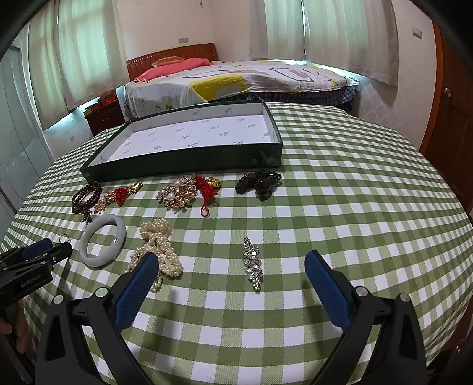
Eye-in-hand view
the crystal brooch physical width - 0.014 m
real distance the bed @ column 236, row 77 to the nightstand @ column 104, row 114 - 1.890 m
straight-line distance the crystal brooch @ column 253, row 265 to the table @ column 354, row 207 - 0.132 m
